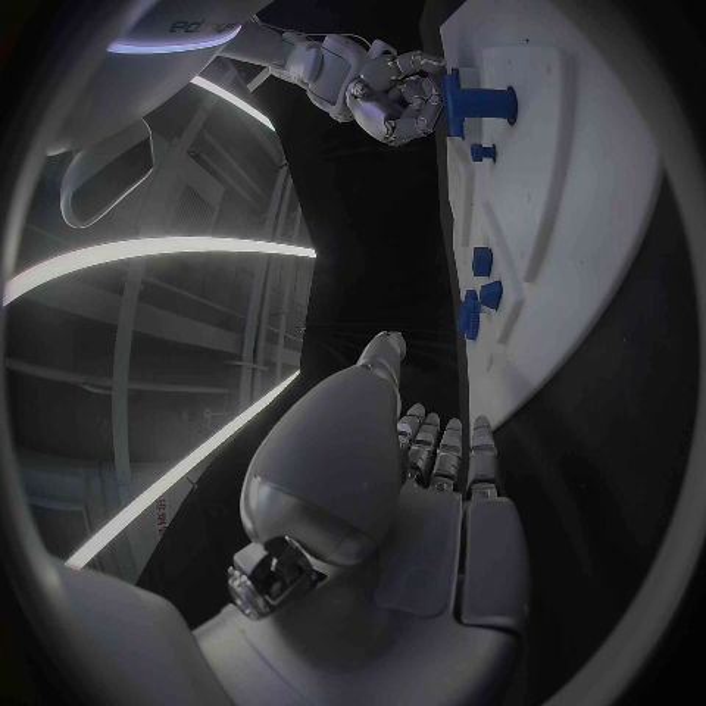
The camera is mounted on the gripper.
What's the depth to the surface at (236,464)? It's roughly 0.92 m from the lens.
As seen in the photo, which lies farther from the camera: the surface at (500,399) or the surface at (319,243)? That would be the surface at (319,243).
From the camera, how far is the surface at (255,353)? Estimated at 2.29 m.
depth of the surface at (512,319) 0.13 m or so.
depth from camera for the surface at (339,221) Roughly 1.33 m from the viewpoint.
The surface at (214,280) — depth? Approximately 1.97 m.
